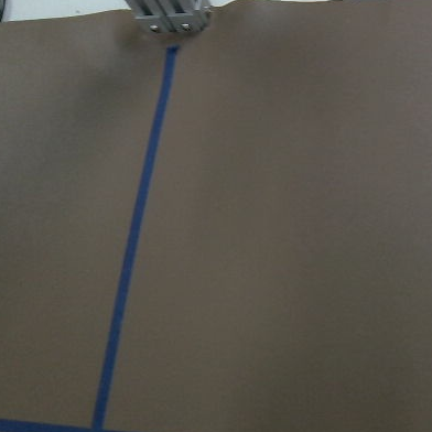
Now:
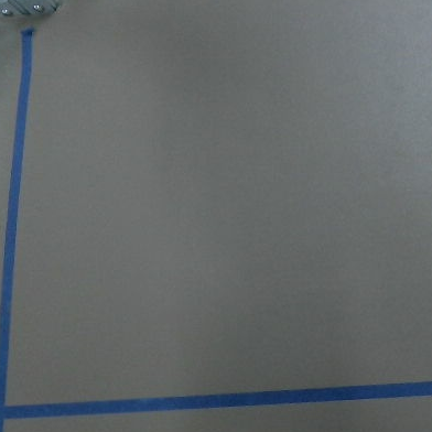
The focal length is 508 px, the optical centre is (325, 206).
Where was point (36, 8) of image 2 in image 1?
[184, 26]
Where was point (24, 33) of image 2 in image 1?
[169, 50]
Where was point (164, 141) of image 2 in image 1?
[296, 170]
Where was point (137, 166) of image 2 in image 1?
[266, 193]
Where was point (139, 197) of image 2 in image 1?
[265, 225]
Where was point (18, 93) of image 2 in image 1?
[155, 107]
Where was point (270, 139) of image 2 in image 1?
[409, 179]
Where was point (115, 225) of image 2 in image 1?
[237, 250]
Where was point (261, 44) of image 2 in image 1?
[406, 80]
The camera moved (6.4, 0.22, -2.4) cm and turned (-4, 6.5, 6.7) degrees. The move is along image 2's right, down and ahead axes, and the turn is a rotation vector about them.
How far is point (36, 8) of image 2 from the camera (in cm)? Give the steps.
Match in image 1: (184, 26)
Lens distortion: small
Corrected for the turn = (184, 26) rotated by (4, -6.5, -6.7) degrees = (91, -1)
Parallax in x = 91 − 36 = 55 px
Pixels from centre = 91 − 325 = -234 px
Depth = (focal length × move right − pixels from centre × move ahead) / parallax = (508 × 6.4 − (-234) × (-2.4)) / 55 = (3251.2 − 561.6) / 55 = 2689.6 / 55 = 48.9 cm
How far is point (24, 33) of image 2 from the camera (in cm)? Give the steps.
Match in image 1: (169, 50)
Lens distortion: small
Corrected for the turn = (169, 50) rotated by (4, -6.5, -6.7) degrees = (78, 27)
Parallax in x = 78 − 24 = 54 px
Pixels from centre = 78 − 325 = -247 px
Depth = (focal length × move right − pixels from centre × move ahead) / parallax = (508 × 6.4 − (-247) × (-2.4)) / 54 = (3251.2 − 592.8) / 54 = 2658.4 / 54 = 49.2 cm
